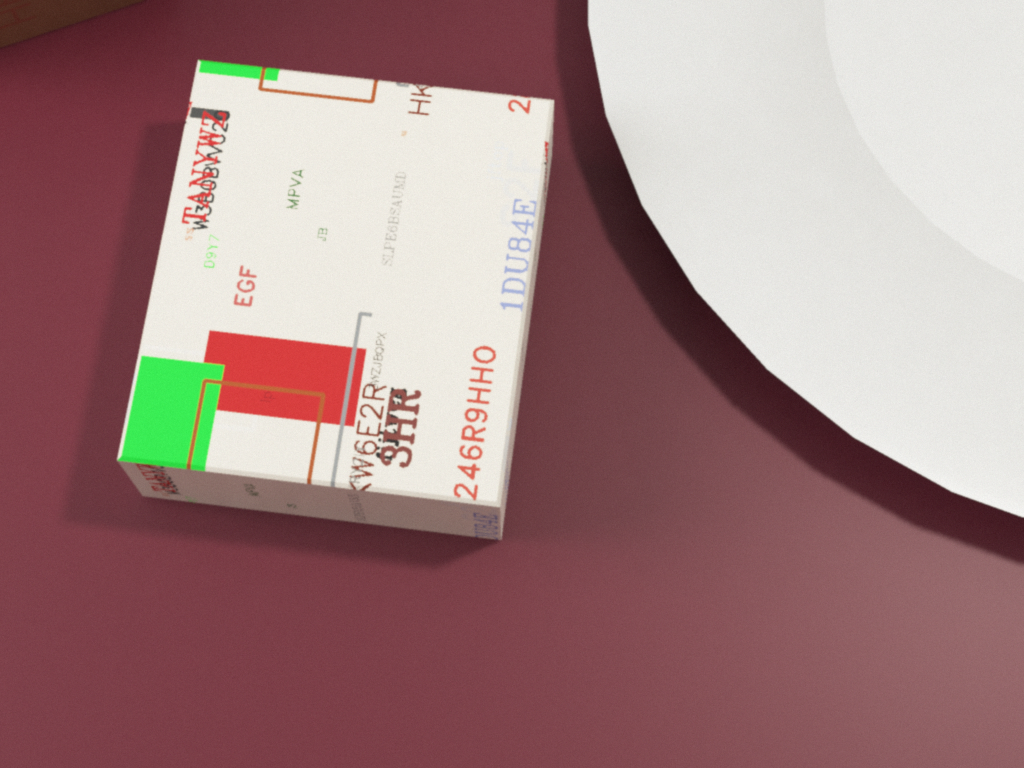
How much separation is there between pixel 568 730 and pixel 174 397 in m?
0.103

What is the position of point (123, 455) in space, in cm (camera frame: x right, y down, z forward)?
(-7.6, 1.4, 36.5)

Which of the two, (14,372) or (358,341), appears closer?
(358,341)

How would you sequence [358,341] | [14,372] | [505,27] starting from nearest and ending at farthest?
[358,341] < [14,372] < [505,27]

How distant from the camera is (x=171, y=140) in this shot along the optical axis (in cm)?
41.8

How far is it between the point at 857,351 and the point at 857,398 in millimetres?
11

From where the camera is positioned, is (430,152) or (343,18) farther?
(343,18)

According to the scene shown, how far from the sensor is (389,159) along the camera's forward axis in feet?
1.265

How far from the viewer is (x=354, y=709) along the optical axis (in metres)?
0.377

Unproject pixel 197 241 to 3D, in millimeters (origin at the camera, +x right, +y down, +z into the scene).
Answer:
(-64, -29, 380)

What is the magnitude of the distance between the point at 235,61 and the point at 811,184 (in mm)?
133

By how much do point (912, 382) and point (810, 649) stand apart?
59 millimetres

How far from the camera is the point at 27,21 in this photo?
0.420 m

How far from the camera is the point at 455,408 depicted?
36.8cm

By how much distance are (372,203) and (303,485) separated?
0.061 m

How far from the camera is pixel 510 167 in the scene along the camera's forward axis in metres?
0.385

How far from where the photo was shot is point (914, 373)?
1.269ft

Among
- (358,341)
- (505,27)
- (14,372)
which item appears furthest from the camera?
(505,27)

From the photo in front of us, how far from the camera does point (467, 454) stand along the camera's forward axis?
36.5 cm

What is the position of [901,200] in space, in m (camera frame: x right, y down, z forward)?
(0.085, -0.040, 0.408)

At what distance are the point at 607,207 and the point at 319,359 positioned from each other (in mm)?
80

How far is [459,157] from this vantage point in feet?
1.266
